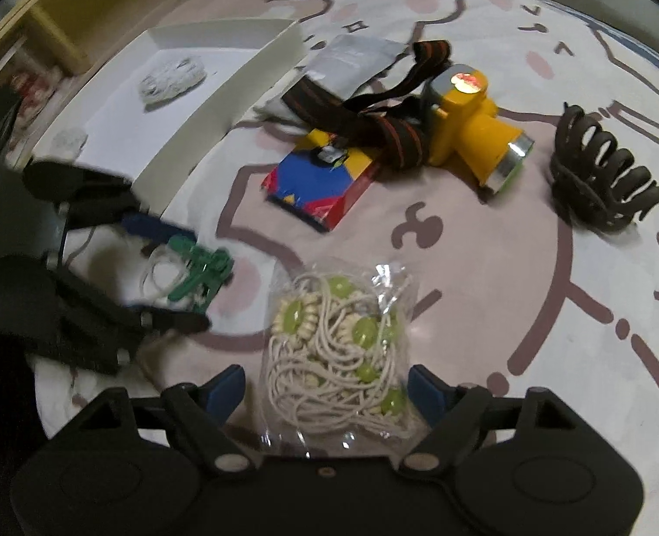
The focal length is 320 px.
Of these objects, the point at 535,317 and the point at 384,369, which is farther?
the point at 535,317

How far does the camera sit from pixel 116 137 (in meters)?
0.322

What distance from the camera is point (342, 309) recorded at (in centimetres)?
14.0

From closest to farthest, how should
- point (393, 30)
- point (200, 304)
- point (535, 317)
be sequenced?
point (535, 317) < point (200, 304) < point (393, 30)

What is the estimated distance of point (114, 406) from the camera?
2.64 inches

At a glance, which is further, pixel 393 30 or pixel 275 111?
pixel 393 30

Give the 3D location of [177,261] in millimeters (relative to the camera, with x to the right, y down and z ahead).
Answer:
(-115, -6, 227)

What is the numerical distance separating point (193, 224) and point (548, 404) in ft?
0.819

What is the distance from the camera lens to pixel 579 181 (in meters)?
0.153

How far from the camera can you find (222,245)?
0.730 ft

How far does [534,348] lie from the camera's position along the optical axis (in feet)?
0.500

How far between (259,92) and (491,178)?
23.5 cm

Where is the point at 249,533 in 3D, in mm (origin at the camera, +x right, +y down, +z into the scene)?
(-12, 40, 36)

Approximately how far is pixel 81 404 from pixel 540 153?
1.366ft

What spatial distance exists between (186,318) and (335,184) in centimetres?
12.5

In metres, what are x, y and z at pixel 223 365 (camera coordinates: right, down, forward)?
(-0.066, 0.060, 0.186)

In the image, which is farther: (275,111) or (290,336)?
(275,111)

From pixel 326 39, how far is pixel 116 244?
0.322m

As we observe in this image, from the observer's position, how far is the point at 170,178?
24.6 cm

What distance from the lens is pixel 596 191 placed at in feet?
0.482

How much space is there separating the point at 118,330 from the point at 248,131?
20.3 centimetres

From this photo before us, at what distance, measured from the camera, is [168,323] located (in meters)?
0.169

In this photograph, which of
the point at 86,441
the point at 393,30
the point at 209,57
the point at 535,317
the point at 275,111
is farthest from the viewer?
the point at 209,57
